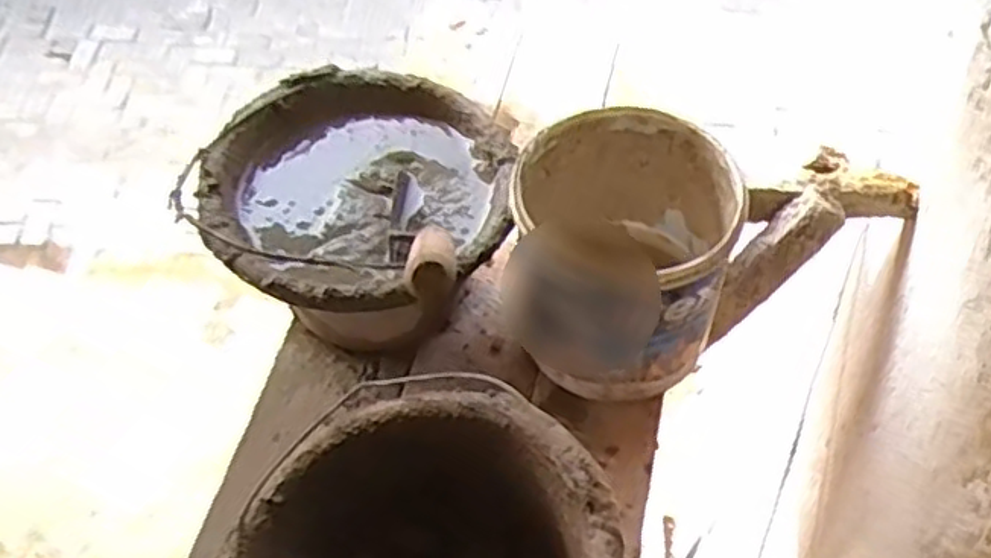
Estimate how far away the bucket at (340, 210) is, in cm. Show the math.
Edge pixels: (218, 133), (450, 315)
Actual span ≈ 25.9 cm
Span in the image = √((450 - 218)² + (315 - 133)²) = 295 px
Focal length ≈ 900 px
Distance = focal length × actual span / span in the image = 900 × 25.9 / 295 = 79.0 cm
